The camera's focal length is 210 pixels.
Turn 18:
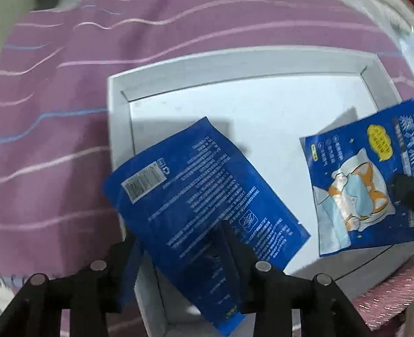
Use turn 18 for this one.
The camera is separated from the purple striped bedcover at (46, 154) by 110 mm.
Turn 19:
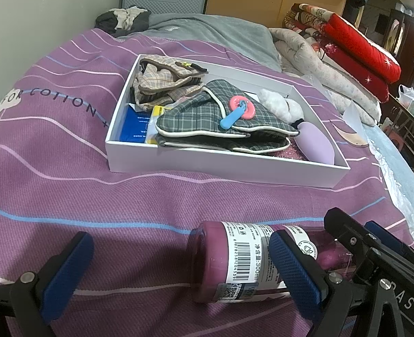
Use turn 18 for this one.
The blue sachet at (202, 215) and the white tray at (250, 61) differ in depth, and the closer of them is the blue sachet.
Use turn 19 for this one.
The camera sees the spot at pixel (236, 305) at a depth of 114 mm.
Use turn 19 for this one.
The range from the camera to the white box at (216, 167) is 179 mm.
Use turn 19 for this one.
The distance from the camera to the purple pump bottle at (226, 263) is 99 mm.
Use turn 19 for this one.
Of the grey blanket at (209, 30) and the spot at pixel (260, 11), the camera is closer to the grey blanket at (209, 30).
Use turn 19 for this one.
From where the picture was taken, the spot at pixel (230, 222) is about 120 mm away.
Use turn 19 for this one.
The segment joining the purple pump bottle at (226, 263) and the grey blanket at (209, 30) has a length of 753 mm.
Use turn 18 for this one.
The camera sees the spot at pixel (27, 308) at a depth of 40 mm.
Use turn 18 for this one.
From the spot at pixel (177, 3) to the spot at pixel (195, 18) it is 28 mm.
